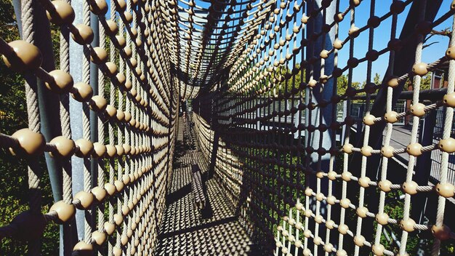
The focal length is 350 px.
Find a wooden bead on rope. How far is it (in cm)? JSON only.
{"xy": [27, 226], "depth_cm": 35.3}
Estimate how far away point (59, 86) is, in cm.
40.2
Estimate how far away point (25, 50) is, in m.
0.338
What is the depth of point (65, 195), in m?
0.438
